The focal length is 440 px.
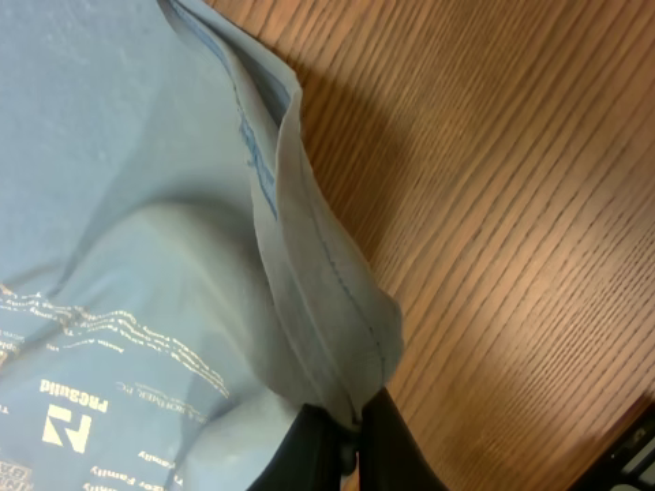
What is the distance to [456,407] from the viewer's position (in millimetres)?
321

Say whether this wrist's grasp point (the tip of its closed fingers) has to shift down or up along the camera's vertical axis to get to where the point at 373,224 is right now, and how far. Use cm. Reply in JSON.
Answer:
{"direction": "up", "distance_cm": 4.8}

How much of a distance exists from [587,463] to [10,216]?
454 millimetres

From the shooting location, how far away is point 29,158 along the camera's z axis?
299 mm

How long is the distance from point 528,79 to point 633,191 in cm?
9.3

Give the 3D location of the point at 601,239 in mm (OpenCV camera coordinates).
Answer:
(170, -4, 266)

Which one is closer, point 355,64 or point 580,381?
point 355,64

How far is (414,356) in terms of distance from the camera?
12.26 inches

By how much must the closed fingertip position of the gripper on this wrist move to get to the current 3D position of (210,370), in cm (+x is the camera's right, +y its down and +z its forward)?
(-9.2, 6.0, 24.2)

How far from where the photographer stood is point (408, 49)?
0.247 meters

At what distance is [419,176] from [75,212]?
9.13 inches

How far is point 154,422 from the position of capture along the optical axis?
1.204 ft

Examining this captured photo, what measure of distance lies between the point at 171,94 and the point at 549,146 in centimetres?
22.8

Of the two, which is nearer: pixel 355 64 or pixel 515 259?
pixel 355 64

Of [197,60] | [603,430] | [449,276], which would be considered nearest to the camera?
[197,60]

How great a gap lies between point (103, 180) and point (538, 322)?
30.4 centimetres

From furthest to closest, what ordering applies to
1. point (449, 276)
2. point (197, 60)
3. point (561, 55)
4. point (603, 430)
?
point (603, 430)
point (449, 276)
point (197, 60)
point (561, 55)

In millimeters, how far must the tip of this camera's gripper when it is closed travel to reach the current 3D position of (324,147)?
200

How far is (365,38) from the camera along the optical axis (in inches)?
9.77

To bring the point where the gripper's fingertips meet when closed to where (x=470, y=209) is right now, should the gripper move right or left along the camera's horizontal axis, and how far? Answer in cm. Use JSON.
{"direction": "right", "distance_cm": 8.4}

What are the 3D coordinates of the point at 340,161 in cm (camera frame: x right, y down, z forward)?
(0.8, -5.2, 27.3)

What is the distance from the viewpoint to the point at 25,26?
0.271 metres

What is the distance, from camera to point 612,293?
0.909 feet

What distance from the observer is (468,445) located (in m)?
0.330

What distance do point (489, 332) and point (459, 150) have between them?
0.411 ft

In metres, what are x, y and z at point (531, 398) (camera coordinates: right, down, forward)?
(0.146, 0.110, 0.310)
